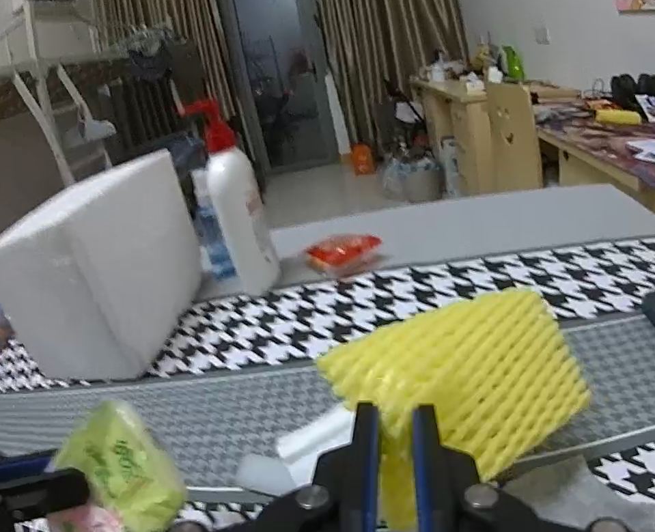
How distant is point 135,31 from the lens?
2.688 metres

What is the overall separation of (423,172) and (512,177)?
1343 millimetres

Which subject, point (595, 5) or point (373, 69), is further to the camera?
point (373, 69)

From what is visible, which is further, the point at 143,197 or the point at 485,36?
the point at 485,36

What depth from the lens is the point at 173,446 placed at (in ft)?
0.866

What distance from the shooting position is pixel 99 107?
343.0cm

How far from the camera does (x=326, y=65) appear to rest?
3590mm

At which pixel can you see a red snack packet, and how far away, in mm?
(343, 254), 410 mm

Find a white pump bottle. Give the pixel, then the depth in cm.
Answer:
(240, 213), 38.6 cm

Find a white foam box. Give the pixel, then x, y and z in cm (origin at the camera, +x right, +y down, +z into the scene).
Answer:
[100, 281], at (-18.9, 0.8, 31.1)

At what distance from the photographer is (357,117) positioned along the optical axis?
3584 millimetres

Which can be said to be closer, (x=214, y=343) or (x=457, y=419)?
(x=457, y=419)

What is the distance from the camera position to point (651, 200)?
0.500 m

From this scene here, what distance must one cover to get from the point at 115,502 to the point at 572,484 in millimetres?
212

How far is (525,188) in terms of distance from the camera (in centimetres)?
104.6

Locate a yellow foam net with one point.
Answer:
(462, 370)

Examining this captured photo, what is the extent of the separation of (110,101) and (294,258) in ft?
13.458

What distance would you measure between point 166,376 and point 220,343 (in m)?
0.058

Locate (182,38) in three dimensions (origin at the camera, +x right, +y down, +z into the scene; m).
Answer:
(-1.399, -2.097, 3.299)

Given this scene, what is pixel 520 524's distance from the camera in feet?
0.196

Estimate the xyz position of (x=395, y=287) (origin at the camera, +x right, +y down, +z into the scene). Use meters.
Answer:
(0.062, 0.019, 0.378)
